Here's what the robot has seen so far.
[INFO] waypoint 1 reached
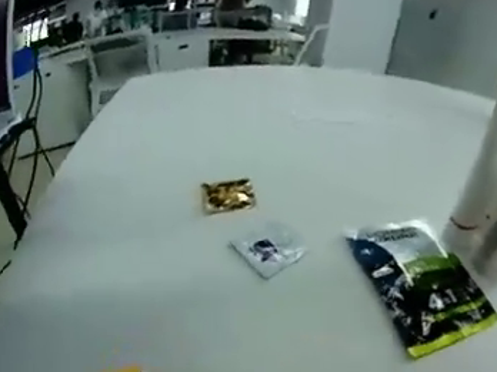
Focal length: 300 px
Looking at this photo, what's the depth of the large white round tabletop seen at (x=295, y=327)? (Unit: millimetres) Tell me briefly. 222 mm from the camera.
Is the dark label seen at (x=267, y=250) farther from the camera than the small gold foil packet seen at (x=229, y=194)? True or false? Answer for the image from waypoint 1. false
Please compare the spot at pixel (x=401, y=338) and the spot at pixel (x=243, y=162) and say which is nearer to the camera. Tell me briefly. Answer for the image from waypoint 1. The spot at pixel (x=401, y=338).
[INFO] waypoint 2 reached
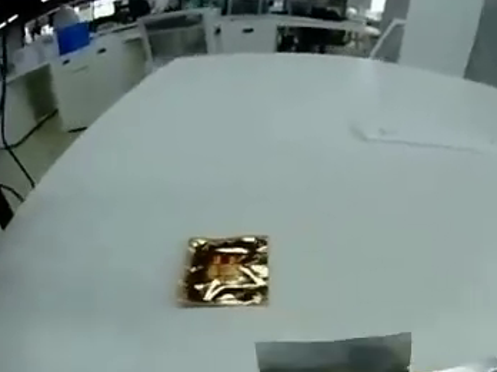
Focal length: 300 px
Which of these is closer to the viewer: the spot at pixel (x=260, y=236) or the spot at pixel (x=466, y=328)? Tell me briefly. The closer one is the spot at pixel (x=466, y=328).
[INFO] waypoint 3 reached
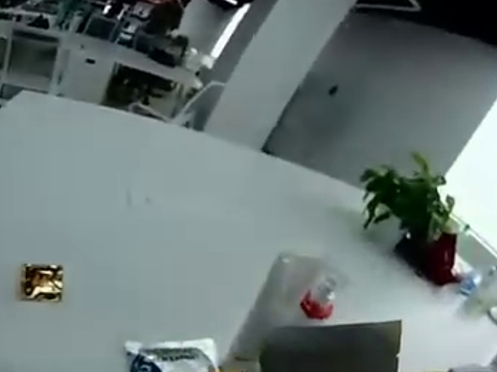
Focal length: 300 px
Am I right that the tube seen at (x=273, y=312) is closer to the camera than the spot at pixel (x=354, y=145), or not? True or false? true
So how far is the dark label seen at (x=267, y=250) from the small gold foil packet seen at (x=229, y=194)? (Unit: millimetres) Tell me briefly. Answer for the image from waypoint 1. Best guess: 106 mm.
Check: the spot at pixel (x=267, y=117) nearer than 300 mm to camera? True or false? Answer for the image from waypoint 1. false
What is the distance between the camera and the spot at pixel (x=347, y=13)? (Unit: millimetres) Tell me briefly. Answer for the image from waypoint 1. Roughly 2432 mm from the viewpoint.
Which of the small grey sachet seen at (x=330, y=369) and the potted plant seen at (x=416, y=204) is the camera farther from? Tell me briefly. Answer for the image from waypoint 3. Probably the potted plant.
